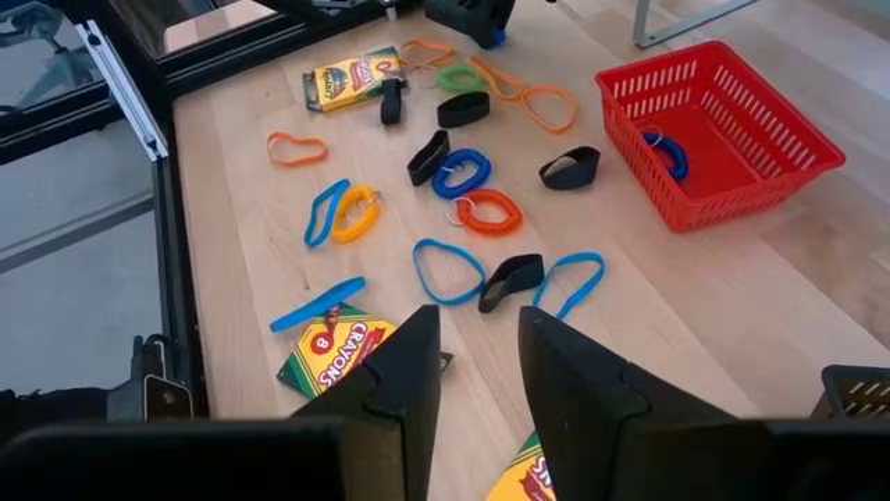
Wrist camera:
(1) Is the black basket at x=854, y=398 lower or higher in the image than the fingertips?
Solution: Lower.
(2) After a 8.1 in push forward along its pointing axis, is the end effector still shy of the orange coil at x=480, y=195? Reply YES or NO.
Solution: YES.
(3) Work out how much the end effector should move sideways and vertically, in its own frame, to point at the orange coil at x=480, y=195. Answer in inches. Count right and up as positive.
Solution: (0.8, -1.6)
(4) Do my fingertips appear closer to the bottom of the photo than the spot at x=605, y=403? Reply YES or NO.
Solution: NO.
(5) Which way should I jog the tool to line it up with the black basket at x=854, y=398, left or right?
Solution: right
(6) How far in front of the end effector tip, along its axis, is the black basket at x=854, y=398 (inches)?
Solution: 3.9
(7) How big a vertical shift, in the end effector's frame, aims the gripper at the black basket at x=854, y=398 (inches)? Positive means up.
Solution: -4.0
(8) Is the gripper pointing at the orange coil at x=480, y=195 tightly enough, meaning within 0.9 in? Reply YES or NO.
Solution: NO.
